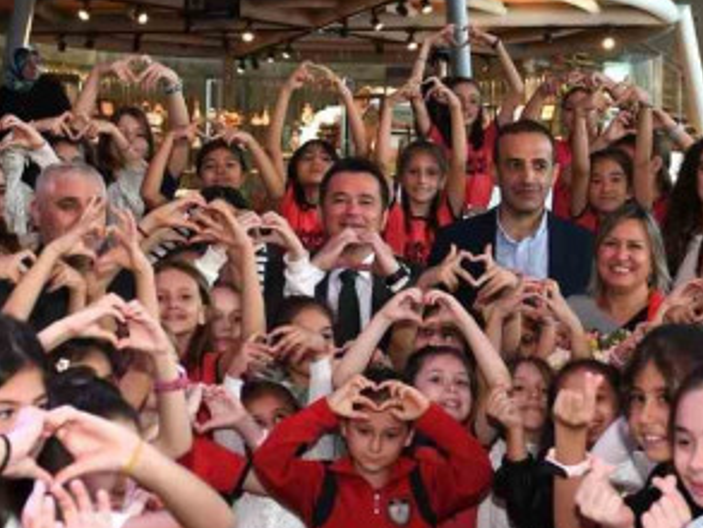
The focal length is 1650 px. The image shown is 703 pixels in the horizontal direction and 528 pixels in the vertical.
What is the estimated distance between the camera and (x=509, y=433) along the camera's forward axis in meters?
4.18

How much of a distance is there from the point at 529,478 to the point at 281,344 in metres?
1.23

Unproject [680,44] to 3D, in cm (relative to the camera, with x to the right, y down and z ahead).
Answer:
(308, -206, 1601)

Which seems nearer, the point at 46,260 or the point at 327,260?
the point at 46,260

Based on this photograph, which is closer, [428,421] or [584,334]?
[428,421]

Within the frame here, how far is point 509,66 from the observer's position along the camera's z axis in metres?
8.35

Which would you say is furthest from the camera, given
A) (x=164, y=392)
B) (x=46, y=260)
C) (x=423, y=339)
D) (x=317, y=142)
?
(x=317, y=142)

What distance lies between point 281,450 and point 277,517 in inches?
11.4

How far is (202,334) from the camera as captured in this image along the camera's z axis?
5268 millimetres

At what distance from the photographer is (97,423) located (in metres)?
2.42

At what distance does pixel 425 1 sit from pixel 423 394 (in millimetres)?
10529

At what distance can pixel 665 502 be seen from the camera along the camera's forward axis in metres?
2.71

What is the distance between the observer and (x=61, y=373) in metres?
3.33

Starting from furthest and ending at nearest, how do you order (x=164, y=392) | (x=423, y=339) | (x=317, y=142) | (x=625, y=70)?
(x=625, y=70) > (x=317, y=142) > (x=423, y=339) > (x=164, y=392)

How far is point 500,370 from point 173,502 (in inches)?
83.3

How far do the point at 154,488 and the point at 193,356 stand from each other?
8.81ft

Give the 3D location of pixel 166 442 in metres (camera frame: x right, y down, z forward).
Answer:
(-0.42, 0.40, 3.68)

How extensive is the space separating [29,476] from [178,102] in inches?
195

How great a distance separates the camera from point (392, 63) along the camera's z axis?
731 inches

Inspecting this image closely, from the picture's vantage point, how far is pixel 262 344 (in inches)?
190

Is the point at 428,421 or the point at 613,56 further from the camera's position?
the point at 613,56

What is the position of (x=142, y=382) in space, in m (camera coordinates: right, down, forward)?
(-0.52, 0.29, 4.08)

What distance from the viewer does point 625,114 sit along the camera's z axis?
8.14m
